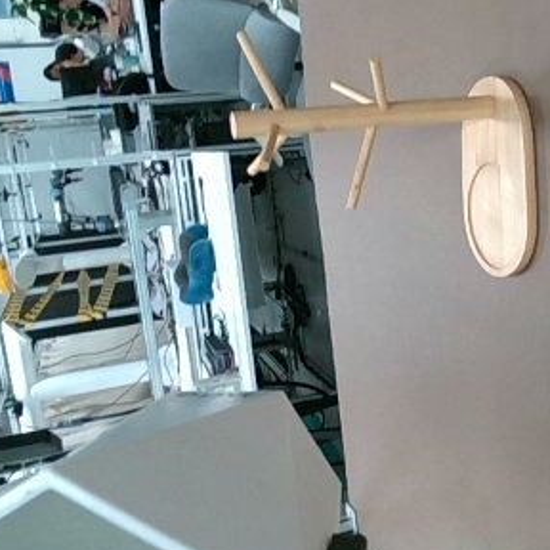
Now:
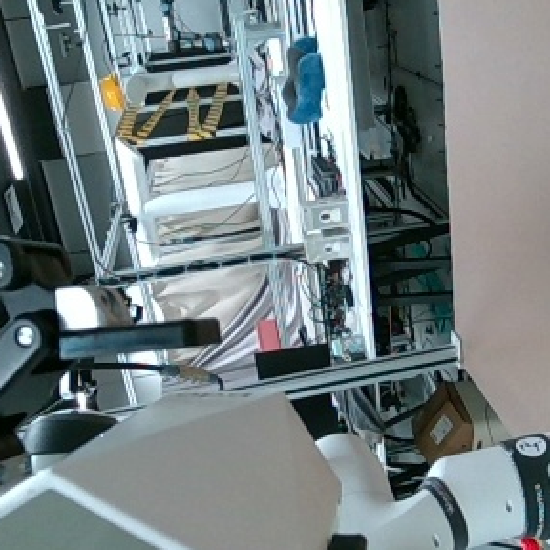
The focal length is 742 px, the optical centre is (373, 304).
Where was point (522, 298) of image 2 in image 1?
[408, 469]
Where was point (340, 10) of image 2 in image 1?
[229, 201]
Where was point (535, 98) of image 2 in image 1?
[404, 289]
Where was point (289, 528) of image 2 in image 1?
on the gripper
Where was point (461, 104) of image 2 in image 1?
[341, 291]
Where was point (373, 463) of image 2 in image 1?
out of view
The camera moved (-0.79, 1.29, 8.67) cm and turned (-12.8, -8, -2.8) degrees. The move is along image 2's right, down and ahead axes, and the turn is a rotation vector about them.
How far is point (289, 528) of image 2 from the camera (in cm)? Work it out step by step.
Match in image 1: it moves with the camera, so can't triangulate
Depth ≈ 14.9 cm
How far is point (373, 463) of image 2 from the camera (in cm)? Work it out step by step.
Match in image 1: out of view, so can't triangulate
Depth ≈ 89.0 cm
